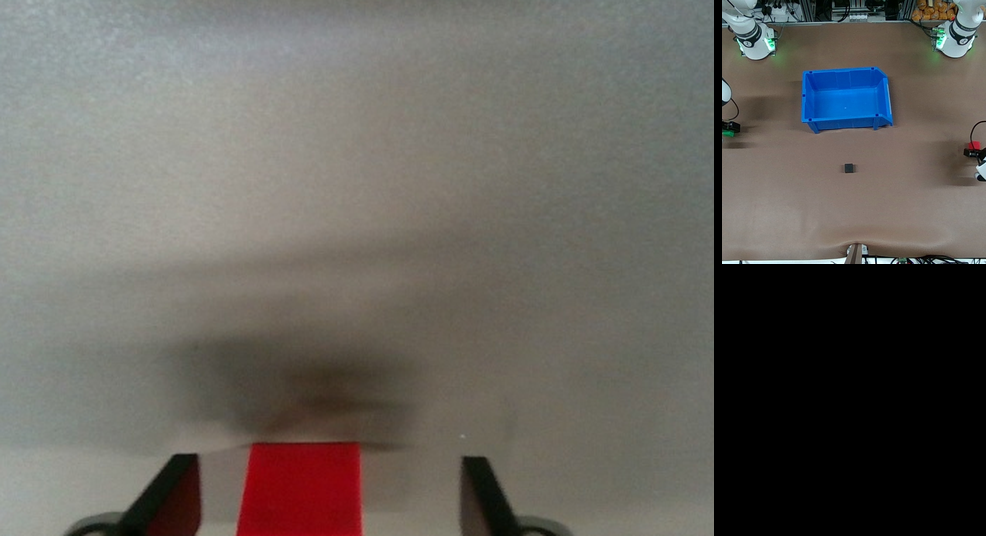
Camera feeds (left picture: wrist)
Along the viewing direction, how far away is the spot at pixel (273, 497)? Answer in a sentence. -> Measured from the camera, the spot at pixel (273, 497) is 148 mm away.
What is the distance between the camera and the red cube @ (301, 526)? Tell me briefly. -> The scene depth at the red cube @ (301, 526) is 142 mm.
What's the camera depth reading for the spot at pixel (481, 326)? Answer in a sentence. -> The distance between the lens and the spot at pixel (481, 326) is 140 mm.
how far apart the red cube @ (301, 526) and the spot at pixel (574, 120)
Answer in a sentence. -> distance from the red cube @ (301, 526) to the spot at pixel (574, 120) is roughly 119 mm
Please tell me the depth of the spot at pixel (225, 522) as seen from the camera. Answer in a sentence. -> From the viewpoint of this photo, the spot at pixel (225, 522) is 181 mm away.
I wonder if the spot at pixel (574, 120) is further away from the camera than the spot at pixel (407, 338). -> No.
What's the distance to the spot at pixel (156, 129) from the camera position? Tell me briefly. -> The depth of the spot at pixel (156, 129) is 115 mm.
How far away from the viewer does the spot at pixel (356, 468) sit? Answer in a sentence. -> Along the camera's viewing axis, the spot at pixel (356, 468) is 155 mm out.
